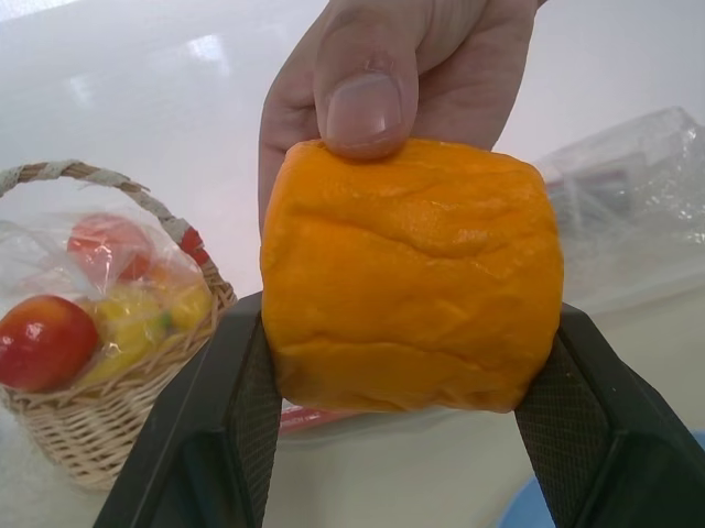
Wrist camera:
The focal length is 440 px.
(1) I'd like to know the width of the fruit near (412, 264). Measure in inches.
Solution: 2.0 inches
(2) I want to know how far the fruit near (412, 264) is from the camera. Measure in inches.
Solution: 2.8 inches
